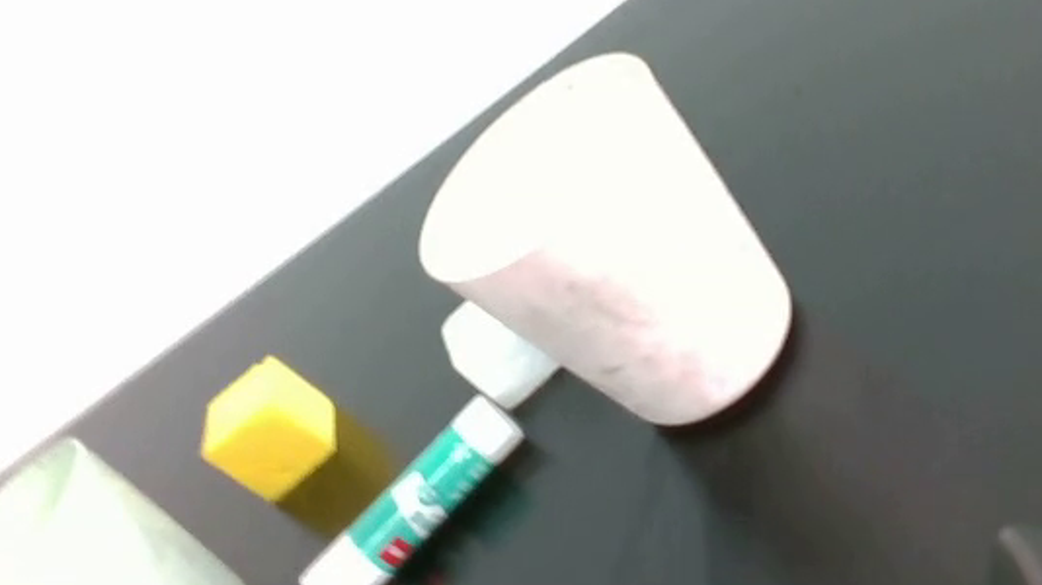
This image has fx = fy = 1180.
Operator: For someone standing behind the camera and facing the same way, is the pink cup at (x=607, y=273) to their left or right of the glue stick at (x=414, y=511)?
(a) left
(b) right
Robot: b
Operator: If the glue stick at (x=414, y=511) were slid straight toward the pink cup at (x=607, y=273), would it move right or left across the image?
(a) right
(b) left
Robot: a
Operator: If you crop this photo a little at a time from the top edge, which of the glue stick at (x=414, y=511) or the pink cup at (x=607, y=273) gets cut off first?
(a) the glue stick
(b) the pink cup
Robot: b
